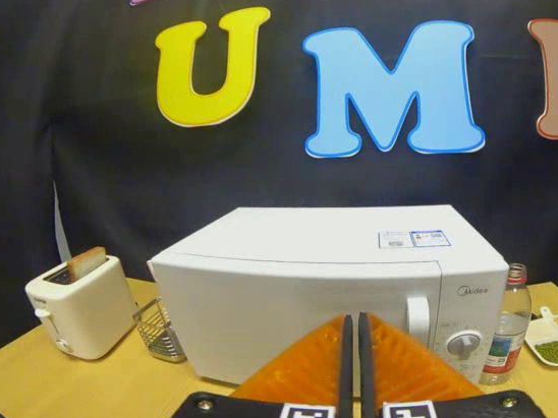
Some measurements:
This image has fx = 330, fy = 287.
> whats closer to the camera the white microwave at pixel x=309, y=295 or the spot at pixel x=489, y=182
The white microwave at pixel x=309, y=295 is closer to the camera.
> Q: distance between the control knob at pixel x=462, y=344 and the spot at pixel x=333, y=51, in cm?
About 62.3 cm apart.
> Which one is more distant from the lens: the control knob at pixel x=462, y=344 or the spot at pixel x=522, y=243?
The more distant is the spot at pixel x=522, y=243.
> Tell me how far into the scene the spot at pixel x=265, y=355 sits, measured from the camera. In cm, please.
The depth is 36.7 cm.
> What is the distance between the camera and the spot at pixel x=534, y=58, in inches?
17.8 in or so.
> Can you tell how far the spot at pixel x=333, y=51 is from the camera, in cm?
Looks like 59.5 cm.
